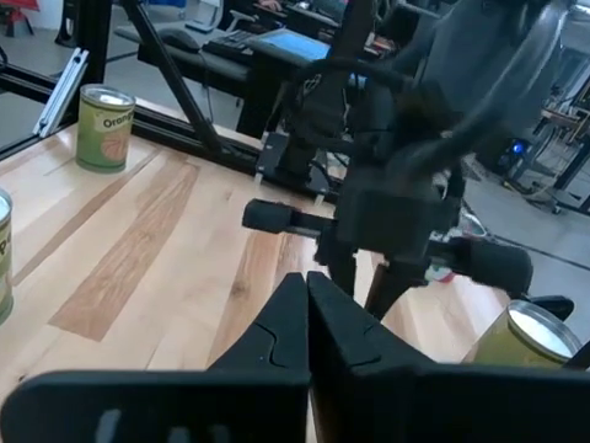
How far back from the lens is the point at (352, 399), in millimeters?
Looks like 62mm.

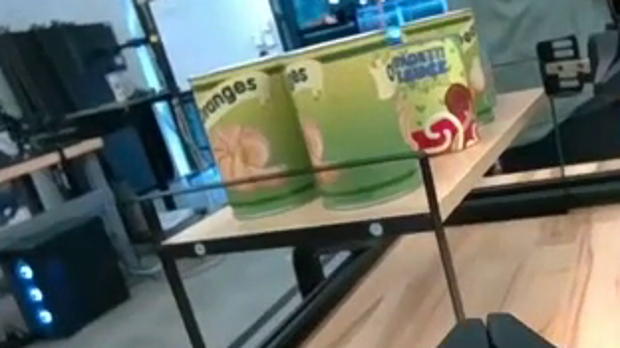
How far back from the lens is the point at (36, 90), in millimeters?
Looks like 4107mm.

